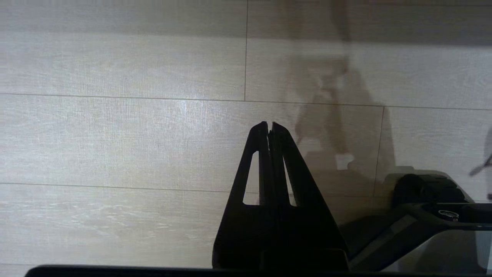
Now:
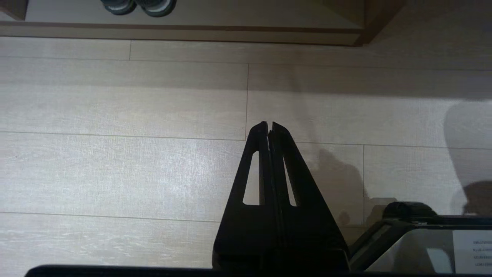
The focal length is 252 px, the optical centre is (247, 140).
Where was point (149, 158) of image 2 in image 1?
[133, 123]
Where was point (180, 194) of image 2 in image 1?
[172, 163]
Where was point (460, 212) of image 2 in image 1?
[483, 184]
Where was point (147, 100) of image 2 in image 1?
[123, 51]
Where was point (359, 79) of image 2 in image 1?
[388, 21]
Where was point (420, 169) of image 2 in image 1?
[446, 135]
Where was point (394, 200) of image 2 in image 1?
[411, 169]
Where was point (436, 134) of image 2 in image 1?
[473, 92]
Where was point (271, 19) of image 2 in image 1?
out of view
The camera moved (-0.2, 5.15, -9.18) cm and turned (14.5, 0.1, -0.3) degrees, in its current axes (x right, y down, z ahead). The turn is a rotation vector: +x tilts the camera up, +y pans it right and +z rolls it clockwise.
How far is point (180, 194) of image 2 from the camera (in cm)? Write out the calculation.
Match in image 1: (172, 163)
Lens distortion: small
Corrected for the turn = (172, 163) rotated by (-14.5, -0.1, 0.3) degrees = (167, 230)
Disparity in y = 230 - 194 = 36 px
Pixels from centre = 230 - 140 = 90 px
Depth = (focal length × move down - pixels from centre × move ahead) / disparity = (252 × 5.15 - 90 × (-9.18)) / 36 = (1297.8 - (-826.2)) / 36 = 2124 / 36 = 59.0 cm
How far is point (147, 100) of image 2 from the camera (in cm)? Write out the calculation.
Match in image 1: (123, 51)
Lens distortion: small
Corrected for the turn = (123, 51) rotated by (-14.5, -0.1, 0.3) degrees = (129, 118)
Disparity in x = 129 - 147 = -18 px
Pixels from centre = 129 - 247 = -118 px
Depth = (focal length × move right - pixels from centre × move ahead) / disparity = (252 × (-0.2) - (-118) × (-9.18)) / (-18) = (-50.4 - 1083.24) / (-18) = -1133.64 / (-18) = 63.0 cm
